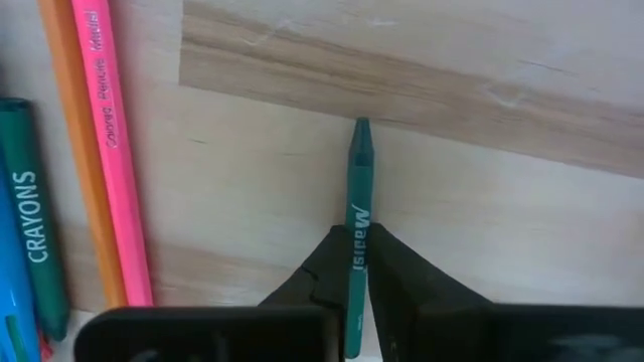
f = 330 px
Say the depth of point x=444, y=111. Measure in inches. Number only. 3.9
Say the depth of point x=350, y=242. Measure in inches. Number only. 3.8
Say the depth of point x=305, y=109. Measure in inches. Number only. 3.9
